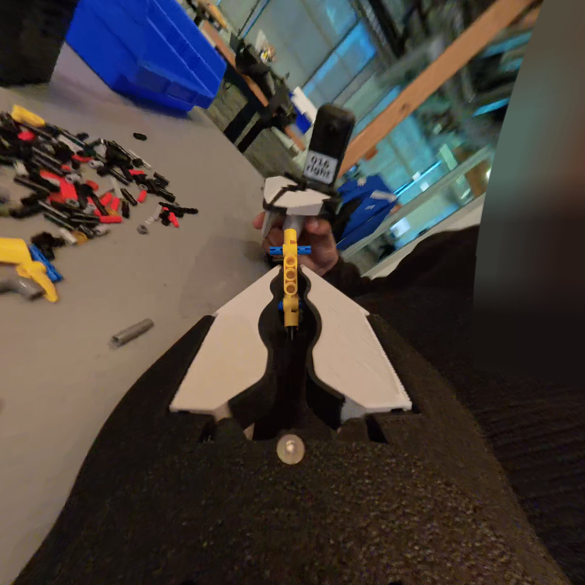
Please report how much more distance separates the camera from the spot at pixel [456, 18] than from the spot at pixel [155, 240]. (Unit: cm) Number only. 244.2
So is the spot at pixel [443, 37] further from the camera than 600cm, would you say? No.
What's the distance from my viewpoint to the spot at pixel [50, 454]? (Unit: cm) Number only. 10.3
Estimate depth: the spot at pixel [379, 197]. (Unit: cm) Number only. 210.3
Can you tell if the spot at pixel [325, 353] is closer to the camera than the spot at pixel [32, 328]? Yes.
The spot at pixel [50, 454] to the spot at pixel [379, 197], how far? (Unit: cm) Number only. 234.5
